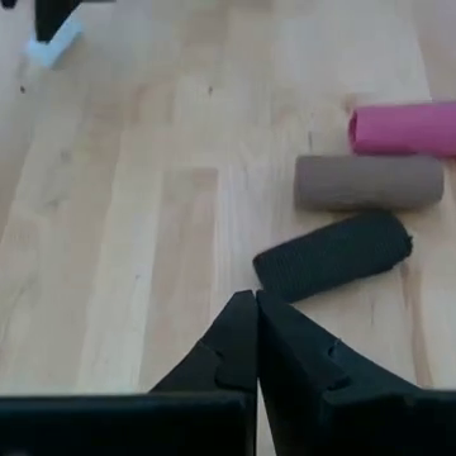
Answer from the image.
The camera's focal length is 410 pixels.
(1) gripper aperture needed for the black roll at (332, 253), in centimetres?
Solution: 4 centimetres
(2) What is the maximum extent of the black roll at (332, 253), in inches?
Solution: 4 inches
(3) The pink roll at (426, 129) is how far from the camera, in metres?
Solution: 0.31 metres
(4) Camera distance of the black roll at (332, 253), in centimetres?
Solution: 28 centimetres
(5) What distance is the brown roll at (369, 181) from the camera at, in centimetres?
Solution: 30 centimetres
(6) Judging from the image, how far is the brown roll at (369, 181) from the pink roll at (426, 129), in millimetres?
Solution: 64 millimetres
